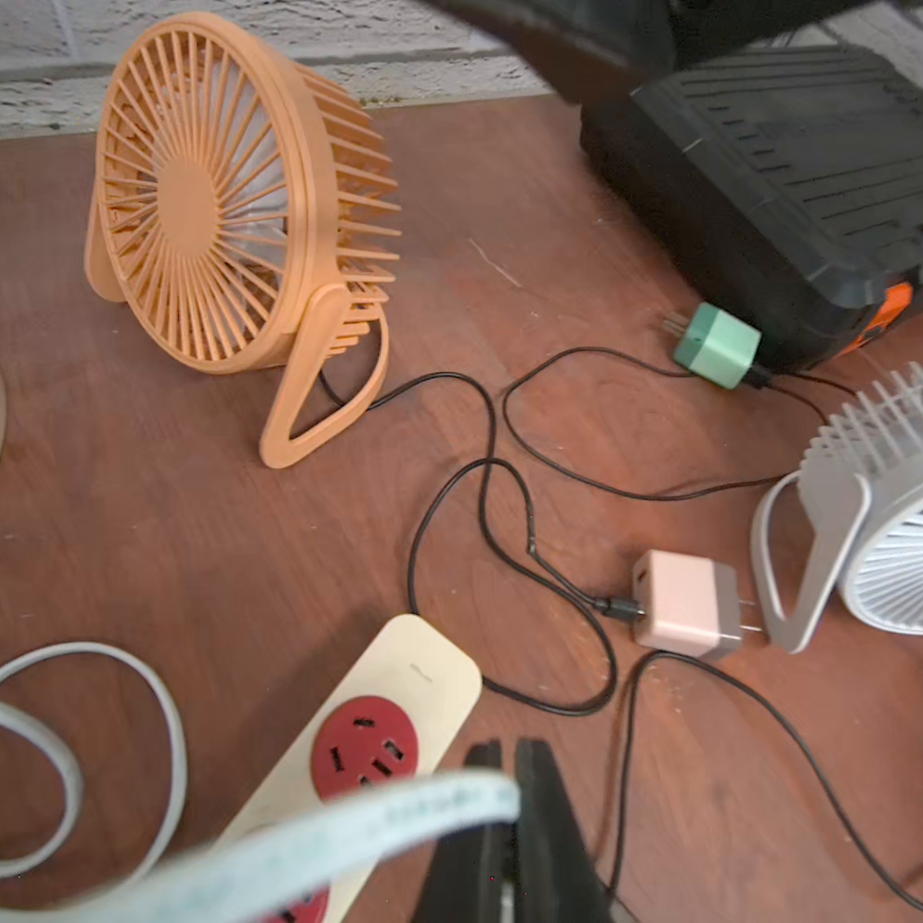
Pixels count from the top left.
What distance separates the end red socket seen at (363,745) from the camera?

18.7 cm

Is the mint adapter seen at (714,356) more than 10 cm wide, edge to edge?

No

What's the distance to the power strip seen at (420,673) from the camera position?

20.5 cm

